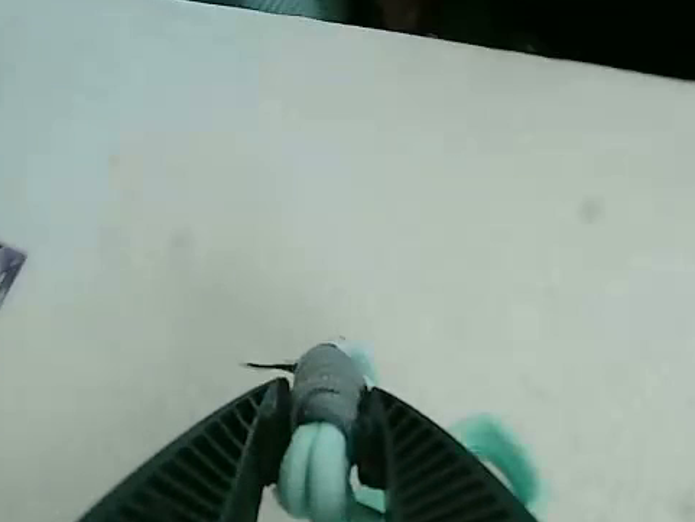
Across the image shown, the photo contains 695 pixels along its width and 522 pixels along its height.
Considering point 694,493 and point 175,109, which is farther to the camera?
point 175,109

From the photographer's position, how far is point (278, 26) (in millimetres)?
528

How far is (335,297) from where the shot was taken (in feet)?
1.342

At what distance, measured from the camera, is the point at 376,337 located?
0.391m

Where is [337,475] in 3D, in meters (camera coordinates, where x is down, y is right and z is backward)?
(0.041, -0.002, -0.123)

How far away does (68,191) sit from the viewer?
1.610 feet

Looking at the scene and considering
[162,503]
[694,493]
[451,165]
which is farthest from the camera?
[451,165]

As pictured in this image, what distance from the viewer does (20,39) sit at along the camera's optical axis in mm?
583

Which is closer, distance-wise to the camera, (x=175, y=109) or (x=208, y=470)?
(x=208, y=470)

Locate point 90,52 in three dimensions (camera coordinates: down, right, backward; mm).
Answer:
(-175, -216, -558)

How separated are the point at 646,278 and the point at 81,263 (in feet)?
1.204

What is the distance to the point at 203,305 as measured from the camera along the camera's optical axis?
424mm

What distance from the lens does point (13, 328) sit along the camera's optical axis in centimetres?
44.1

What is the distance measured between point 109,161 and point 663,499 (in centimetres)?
42.8

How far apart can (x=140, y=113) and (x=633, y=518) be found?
0.434 metres

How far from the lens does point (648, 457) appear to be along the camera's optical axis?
0.332m

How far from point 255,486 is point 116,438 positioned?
31.1cm

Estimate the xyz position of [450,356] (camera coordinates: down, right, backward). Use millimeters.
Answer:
(56, 60, -377)

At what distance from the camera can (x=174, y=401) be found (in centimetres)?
39.5

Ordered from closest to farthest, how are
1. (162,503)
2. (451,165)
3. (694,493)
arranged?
(162,503) < (694,493) < (451,165)

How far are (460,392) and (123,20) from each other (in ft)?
1.405

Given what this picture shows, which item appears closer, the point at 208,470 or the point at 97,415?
the point at 208,470

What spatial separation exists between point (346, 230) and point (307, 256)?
0.031m
